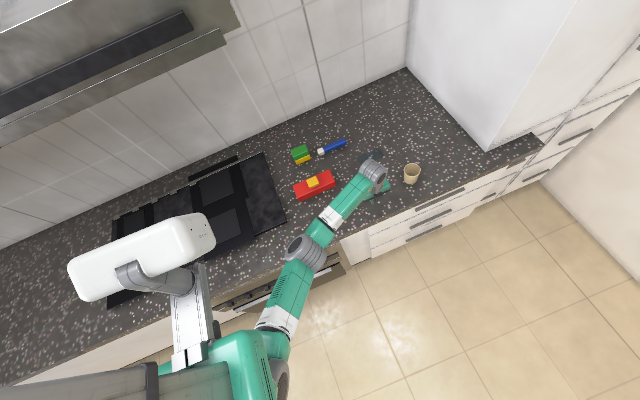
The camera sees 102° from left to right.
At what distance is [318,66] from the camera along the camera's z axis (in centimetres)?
125.6

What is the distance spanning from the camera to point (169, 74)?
1.047 m

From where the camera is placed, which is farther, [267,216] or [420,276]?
[420,276]

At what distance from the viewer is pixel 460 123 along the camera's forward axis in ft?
3.963

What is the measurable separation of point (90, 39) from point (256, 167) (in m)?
0.817

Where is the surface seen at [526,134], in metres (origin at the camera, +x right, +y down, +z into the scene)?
(0.900, -0.285, 1.127)

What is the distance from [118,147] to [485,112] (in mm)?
1629

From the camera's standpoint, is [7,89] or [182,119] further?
[182,119]

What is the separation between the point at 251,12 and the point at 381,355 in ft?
6.341

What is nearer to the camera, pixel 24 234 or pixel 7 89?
pixel 7 89

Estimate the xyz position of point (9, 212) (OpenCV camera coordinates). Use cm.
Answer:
(-156.2, 6.3, 130.1)

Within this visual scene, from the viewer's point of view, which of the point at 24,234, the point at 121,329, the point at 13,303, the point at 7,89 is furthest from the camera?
the point at 24,234

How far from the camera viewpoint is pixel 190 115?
1.225 meters

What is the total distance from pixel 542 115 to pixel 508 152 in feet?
0.572

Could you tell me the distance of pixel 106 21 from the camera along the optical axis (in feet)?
1.738

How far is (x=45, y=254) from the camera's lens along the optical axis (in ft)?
4.571

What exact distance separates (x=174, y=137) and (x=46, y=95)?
719mm

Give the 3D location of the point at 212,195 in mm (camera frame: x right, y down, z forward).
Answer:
(-537, -22, 1292)

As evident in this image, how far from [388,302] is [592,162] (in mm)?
1464

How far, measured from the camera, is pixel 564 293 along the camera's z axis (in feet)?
5.211

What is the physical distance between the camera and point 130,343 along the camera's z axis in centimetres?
148.4

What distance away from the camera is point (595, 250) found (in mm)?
1652

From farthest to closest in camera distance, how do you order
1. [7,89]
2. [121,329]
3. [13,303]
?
[13,303], [121,329], [7,89]
